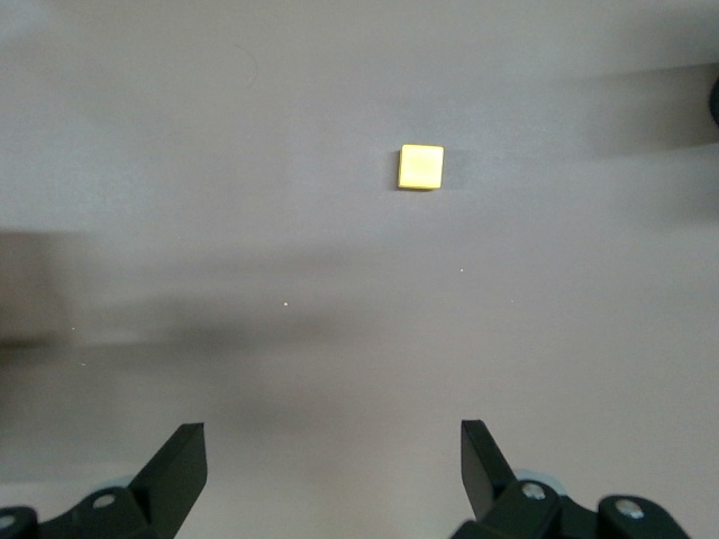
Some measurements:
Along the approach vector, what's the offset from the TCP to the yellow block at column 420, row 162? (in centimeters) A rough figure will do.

Approx. 38cm.

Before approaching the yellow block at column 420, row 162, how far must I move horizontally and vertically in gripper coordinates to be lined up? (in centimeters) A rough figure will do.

9cm right, 15cm up.

